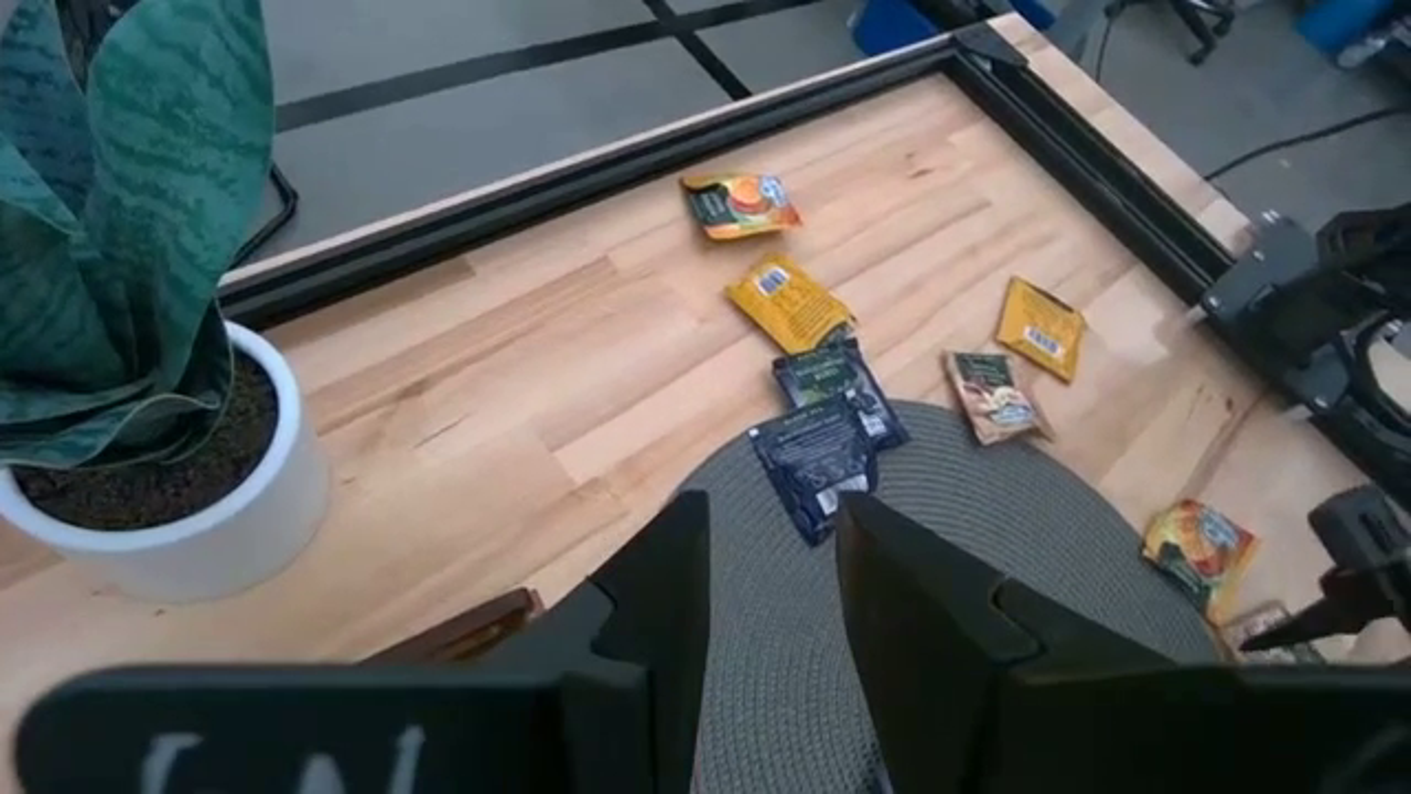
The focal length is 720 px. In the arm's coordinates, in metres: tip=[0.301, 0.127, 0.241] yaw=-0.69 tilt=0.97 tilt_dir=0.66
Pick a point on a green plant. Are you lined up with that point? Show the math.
Green plant: pixel (135, 162)
Spot straight below the gripper: (561, 753)
Offset right in the picture: about -0.152 m
Offset up in the picture: about 0.115 m
Picture right, in the arm's axes = (cos(yaw), sin(yaw)) = (cos(-0.69), sin(-0.69)) = (0.771, -0.637)
Picture up, in the arm's axes = (-sin(yaw), cos(yaw)) = (0.637, 0.771)
Move = offset right * picture right + offset up * picture up = -0.152 * (0.771, -0.637) + 0.115 * (0.637, 0.771) = (-0.044, 0.185) m
New position = tip + move = (0.301, 0.127) + (-0.044, 0.185) = (0.257, 0.312) m
Length of the move = sqrt((-0.044)^2 + 0.185^2) = 0.190 m
Lined up (within 0.02 m)? 0.190 >= 0.02, so no
